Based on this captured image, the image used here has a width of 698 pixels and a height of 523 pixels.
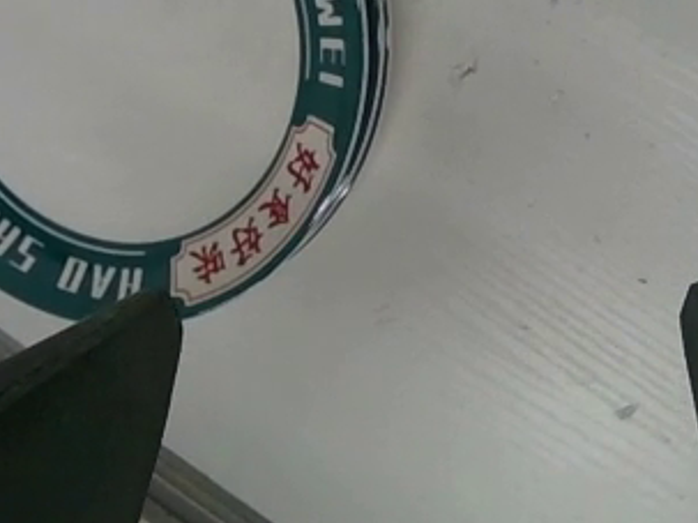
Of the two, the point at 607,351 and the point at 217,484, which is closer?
the point at 607,351

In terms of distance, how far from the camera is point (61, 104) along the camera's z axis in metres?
0.317

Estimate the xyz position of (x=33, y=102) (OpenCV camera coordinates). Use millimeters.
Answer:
(-107, -55, 320)

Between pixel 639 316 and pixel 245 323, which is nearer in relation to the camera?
pixel 639 316

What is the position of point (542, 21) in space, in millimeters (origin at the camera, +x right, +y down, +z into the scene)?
(57, -71, 262)

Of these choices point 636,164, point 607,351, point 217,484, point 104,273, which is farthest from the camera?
point 217,484

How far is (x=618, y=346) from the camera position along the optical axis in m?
0.282

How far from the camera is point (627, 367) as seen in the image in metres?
0.283

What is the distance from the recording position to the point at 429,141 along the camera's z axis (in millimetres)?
285

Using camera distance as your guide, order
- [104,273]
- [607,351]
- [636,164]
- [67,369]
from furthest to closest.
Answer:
1. [104,273]
2. [607,351]
3. [636,164]
4. [67,369]

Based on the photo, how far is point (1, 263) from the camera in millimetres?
317

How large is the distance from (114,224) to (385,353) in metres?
0.101

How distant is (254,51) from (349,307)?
0.296 ft

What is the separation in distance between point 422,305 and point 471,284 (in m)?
0.018

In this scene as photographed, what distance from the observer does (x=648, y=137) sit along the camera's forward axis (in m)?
0.260

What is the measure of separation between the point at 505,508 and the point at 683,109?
147mm

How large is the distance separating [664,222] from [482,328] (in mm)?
68

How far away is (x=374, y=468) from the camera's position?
1.074ft

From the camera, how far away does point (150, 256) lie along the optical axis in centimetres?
30.9

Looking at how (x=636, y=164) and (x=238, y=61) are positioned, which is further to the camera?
(x=238, y=61)

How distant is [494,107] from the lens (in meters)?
0.274

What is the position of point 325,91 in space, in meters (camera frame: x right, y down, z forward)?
(-0.006, -0.050, 0.269)

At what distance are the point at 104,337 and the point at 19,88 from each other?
0.726 feet
